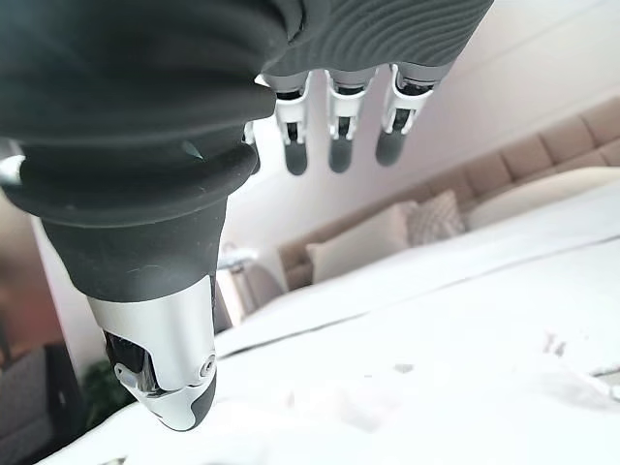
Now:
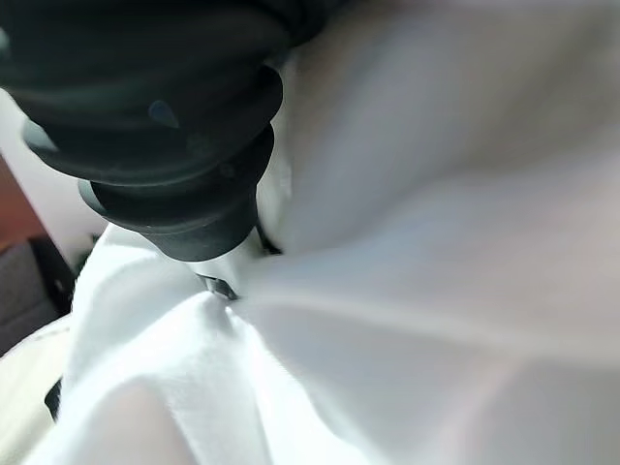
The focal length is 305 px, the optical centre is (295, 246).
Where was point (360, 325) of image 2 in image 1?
out of view
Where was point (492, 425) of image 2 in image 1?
out of view
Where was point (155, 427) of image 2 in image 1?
out of view
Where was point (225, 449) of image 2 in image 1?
out of view
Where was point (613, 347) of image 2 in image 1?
out of view
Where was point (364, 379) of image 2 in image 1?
out of view
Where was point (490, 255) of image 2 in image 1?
out of view
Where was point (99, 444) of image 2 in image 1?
out of view
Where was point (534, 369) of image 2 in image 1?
out of view
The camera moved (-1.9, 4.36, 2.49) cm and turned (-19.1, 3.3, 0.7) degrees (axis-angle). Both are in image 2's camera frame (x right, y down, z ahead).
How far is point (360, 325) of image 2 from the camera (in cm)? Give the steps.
Match in image 1: out of view, so can't triangulate
Depth: about 8.8 cm
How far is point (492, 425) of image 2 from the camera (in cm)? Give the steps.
Match in image 1: out of view, so can't triangulate
Depth: about 7.6 cm
